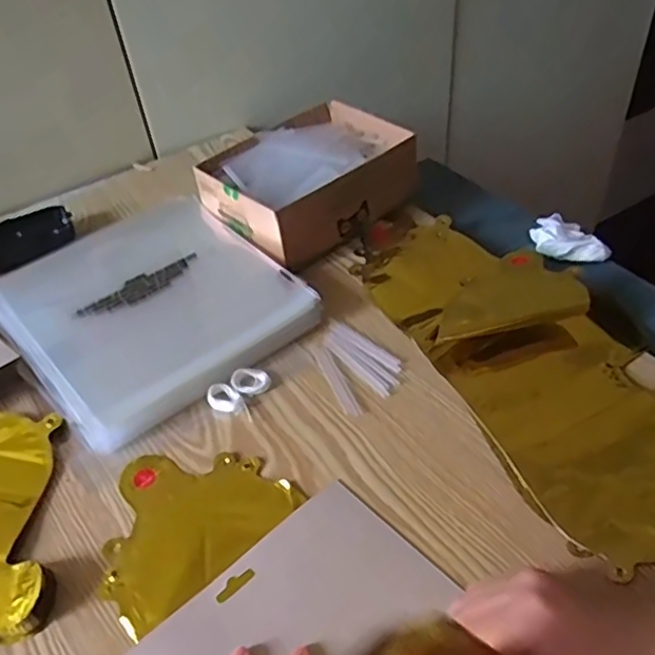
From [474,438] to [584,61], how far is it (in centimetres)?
117.3

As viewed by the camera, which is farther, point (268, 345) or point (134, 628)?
point (268, 345)

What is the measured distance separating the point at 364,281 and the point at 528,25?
37.88 inches

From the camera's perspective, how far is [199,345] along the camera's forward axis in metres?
0.545

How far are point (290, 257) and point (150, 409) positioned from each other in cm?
18.9

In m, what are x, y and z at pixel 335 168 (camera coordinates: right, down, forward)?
(0.009, -0.151, 0.631)

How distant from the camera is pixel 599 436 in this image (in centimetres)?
45.4

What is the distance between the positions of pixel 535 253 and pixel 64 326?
430 millimetres

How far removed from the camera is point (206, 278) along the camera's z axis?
590 millimetres

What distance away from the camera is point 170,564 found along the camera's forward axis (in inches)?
16.31

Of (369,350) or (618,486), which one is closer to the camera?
(618,486)

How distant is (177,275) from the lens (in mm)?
594

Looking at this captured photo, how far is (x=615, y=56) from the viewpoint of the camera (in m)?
1.337

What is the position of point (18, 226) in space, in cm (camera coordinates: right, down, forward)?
(-31.6, -10.3, 69.0)

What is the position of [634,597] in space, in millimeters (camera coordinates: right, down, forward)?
(184, 162, 372)

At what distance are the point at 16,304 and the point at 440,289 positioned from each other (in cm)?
37.3

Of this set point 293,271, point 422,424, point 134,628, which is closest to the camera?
point 134,628

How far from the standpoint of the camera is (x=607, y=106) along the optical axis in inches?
55.83

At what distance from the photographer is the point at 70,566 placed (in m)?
0.418

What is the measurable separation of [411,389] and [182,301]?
21.6 cm

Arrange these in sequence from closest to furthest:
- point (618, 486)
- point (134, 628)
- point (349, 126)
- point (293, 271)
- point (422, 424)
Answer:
point (134, 628) < point (618, 486) < point (422, 424) < point (293, 271) < point (349, 126)

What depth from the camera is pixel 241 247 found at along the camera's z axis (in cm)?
60.9

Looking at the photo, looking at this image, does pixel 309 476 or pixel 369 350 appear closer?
pixel 309 476
